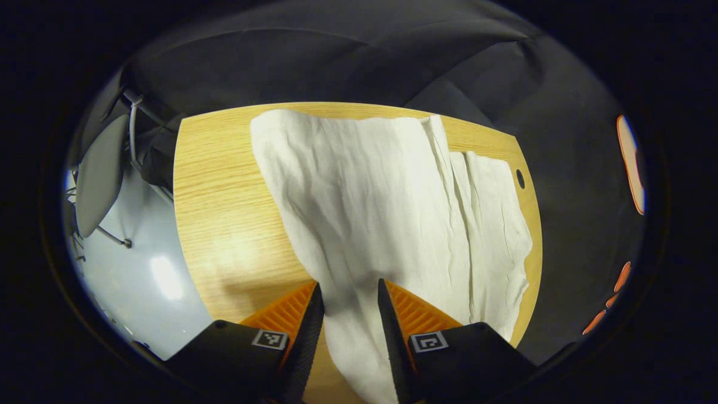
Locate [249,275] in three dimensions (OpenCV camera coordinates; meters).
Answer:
(-0.091, 0.069, 0.131)

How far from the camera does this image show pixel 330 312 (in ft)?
0.465

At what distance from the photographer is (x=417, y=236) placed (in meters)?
0.198

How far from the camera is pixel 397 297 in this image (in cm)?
11.5

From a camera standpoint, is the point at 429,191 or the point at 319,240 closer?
the point at 319,240

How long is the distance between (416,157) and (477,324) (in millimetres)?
203

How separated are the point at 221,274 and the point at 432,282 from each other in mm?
215

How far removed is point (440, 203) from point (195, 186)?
25.9 cm

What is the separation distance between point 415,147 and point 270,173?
0.551 feet

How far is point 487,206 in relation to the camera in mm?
270

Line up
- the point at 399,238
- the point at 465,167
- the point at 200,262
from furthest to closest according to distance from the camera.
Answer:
the point at 465,167 → the point at 399,238 → the point at 200,262

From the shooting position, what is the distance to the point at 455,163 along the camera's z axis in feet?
0.829

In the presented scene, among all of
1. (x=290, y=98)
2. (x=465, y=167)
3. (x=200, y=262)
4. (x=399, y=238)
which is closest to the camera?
(x=200, y=262)

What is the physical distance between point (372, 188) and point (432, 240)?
0.315 feet

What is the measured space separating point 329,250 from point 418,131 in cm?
19.4

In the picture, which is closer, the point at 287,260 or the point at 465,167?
the point at 287,260

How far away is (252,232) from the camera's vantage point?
0.140 meters

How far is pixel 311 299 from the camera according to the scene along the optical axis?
0.374 ft

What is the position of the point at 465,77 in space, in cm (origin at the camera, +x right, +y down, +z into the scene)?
(28.8, -38.1, 35.5)

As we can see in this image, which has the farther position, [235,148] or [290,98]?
[290,98]

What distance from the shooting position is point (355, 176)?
0.186 metres

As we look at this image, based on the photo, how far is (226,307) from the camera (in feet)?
0.374

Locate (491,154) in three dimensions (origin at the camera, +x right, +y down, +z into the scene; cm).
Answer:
(28.3, -11.6, 32.9)
